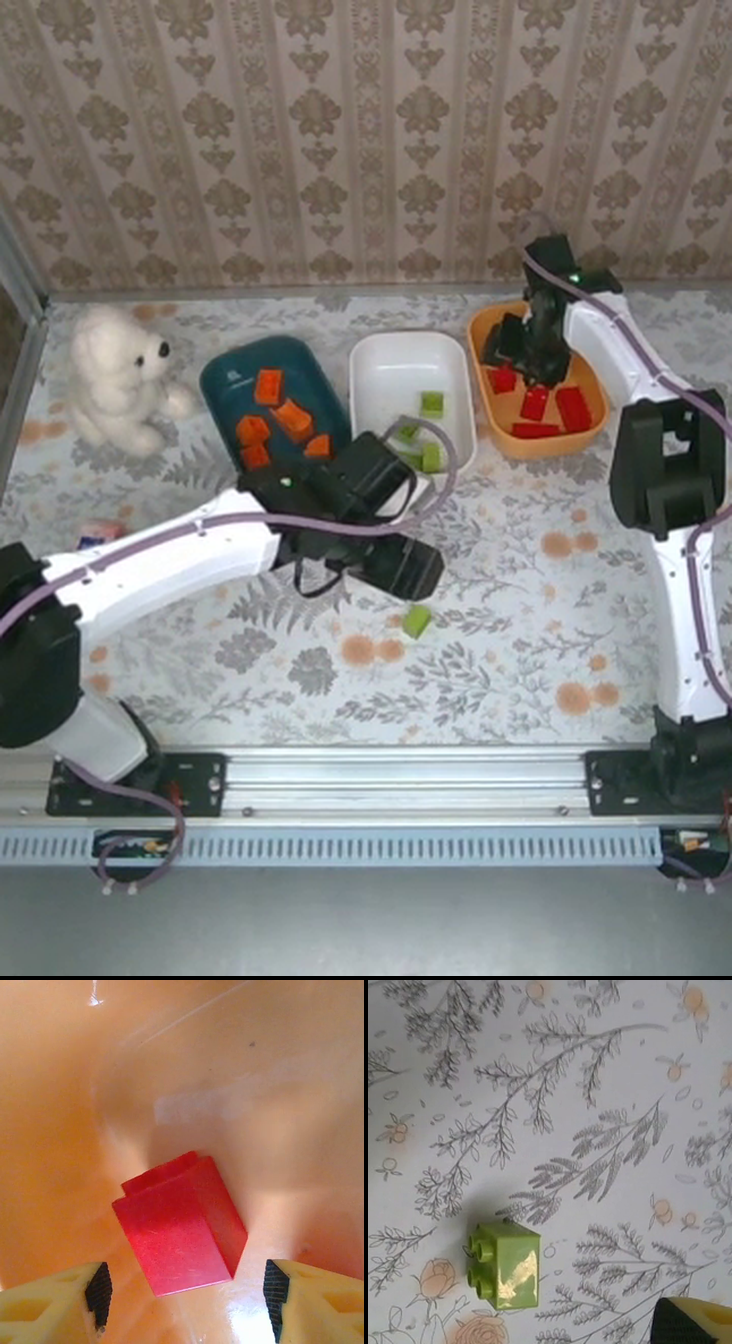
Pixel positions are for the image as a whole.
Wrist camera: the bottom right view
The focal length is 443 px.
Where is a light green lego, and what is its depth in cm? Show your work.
Location: (505, 1266)
Endpoints: (504, 1221), (504, 1310)
Size in the image = 1310 - 1221 = 89 px
True size ≈ 4.0 cm
Depth = focal length * true size / size in the image = 443 * 4.0 / 89 = 19.9 cm
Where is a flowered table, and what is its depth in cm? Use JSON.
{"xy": [462, 1055], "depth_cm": 20.5}
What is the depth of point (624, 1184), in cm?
23.3
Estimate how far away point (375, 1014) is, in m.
0.193
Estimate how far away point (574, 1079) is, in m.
0.222
